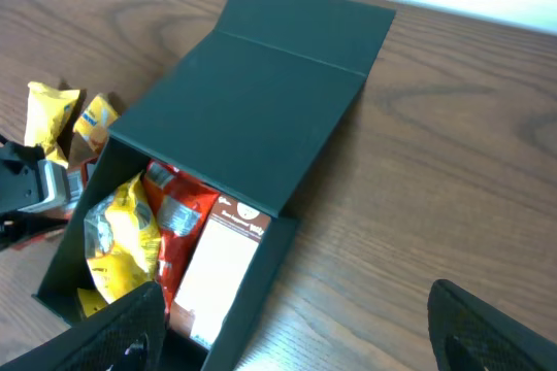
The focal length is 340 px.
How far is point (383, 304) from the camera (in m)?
0.315
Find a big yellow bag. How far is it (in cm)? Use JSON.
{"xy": [122, 232], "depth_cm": 31.5}
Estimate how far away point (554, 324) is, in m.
0.276
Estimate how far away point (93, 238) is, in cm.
32.4
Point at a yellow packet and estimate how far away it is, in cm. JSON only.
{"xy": [99, 116], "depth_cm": 41.2}
